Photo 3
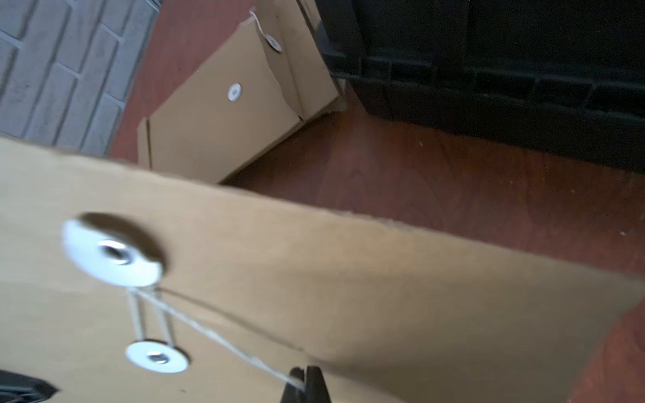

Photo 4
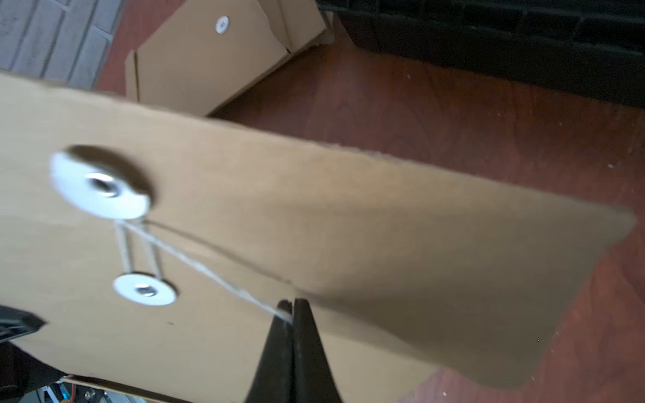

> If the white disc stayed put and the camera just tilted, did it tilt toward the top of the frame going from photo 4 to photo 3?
yes
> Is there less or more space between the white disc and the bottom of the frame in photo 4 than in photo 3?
more
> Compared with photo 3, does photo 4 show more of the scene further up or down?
down
